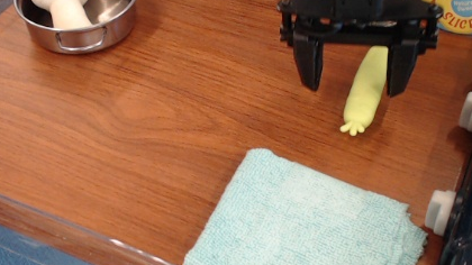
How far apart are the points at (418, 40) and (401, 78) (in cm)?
3.3
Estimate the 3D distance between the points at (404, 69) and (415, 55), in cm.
1.4
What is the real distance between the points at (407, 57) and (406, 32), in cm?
1.7
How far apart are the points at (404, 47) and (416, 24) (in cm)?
1.7
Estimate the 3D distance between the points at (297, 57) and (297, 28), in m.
0.022
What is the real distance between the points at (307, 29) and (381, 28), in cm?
4.8
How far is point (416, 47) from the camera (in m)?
0.430
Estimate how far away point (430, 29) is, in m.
0.432
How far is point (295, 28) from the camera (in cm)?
44.8
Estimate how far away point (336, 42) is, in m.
0.454
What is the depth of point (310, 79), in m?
0.472
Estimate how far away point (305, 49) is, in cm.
45.2
